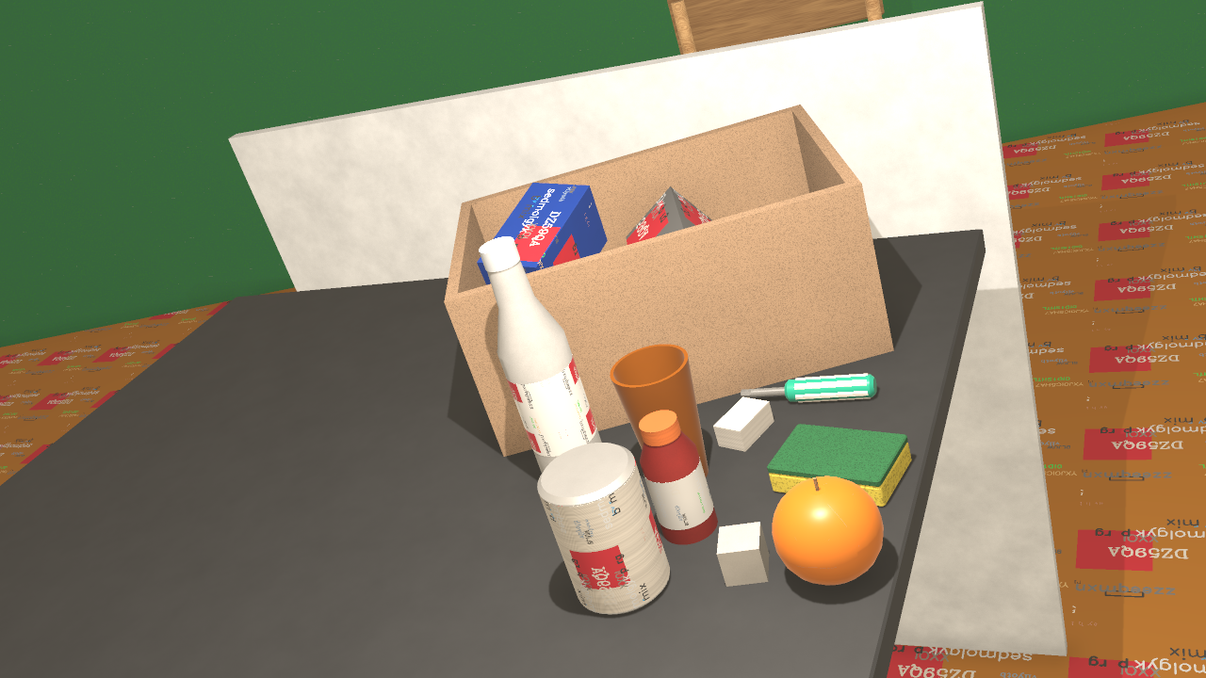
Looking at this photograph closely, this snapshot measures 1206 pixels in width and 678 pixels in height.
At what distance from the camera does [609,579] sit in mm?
833

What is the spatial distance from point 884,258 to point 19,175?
3570mm

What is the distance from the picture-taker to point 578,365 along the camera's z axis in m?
1.057

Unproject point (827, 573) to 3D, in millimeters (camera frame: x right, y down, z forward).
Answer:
(154, 161, 785)

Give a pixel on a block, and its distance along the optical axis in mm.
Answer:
(743, 424), 990 mm

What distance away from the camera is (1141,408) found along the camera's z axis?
210.9 cm

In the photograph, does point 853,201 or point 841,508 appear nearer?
point 841,508

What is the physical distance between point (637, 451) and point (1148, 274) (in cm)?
188.1

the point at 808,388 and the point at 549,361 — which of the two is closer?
the point at 549,361

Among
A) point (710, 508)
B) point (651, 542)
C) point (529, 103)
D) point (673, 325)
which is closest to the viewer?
point (651, 542)

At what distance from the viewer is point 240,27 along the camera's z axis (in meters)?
3.537

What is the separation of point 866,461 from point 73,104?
3569 mm

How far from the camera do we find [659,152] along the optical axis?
1.227 metres

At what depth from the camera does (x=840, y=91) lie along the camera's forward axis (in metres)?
1.347

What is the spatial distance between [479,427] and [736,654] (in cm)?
45.4

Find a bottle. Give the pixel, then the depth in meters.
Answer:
(676, 480), 0.874 meters

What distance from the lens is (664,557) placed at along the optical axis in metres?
0.863

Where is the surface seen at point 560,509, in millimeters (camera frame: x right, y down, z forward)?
(-30, 121, 811)

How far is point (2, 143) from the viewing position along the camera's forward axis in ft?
12.709
